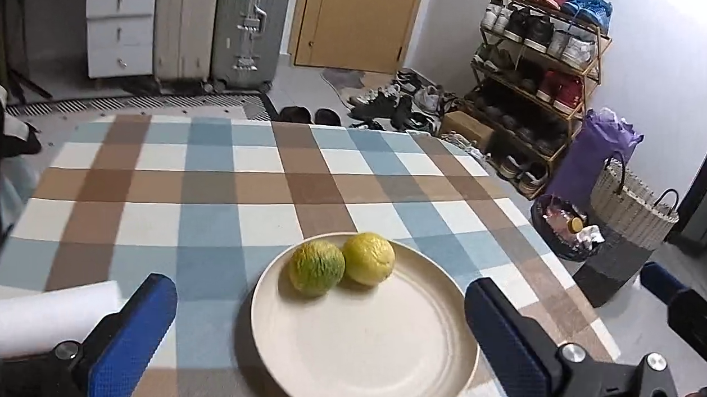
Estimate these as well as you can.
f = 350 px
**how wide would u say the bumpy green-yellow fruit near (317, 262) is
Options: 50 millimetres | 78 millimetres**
50 millimetres

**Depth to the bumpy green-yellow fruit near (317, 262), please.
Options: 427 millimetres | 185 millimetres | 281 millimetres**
281 millimetres

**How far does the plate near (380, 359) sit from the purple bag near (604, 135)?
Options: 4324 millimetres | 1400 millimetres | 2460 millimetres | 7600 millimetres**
1400 millimetres

